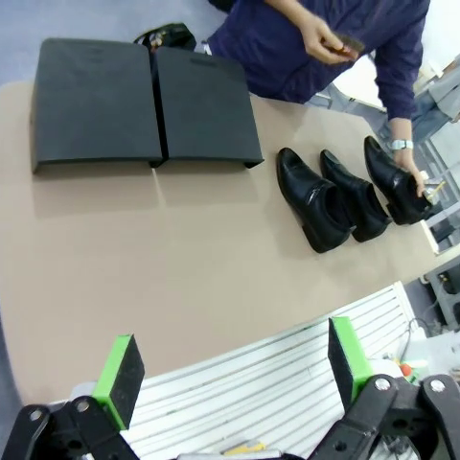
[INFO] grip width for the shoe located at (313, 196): 10.4 cm.
